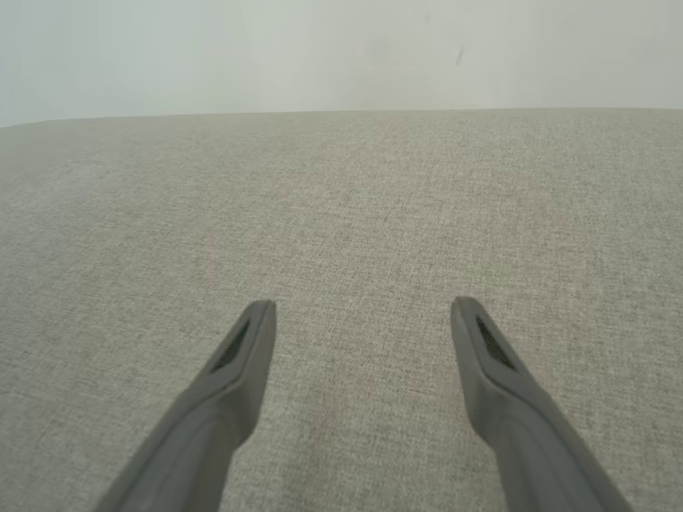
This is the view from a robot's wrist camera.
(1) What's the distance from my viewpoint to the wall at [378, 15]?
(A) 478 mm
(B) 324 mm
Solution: A
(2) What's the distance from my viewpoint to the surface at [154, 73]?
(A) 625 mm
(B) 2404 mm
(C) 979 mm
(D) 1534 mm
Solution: A
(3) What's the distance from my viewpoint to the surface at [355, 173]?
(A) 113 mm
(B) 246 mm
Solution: B
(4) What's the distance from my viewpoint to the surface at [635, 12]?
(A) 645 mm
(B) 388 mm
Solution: B
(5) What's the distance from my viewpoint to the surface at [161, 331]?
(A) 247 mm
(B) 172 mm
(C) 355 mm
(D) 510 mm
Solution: B
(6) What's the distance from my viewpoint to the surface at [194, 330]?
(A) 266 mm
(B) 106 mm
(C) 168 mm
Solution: C
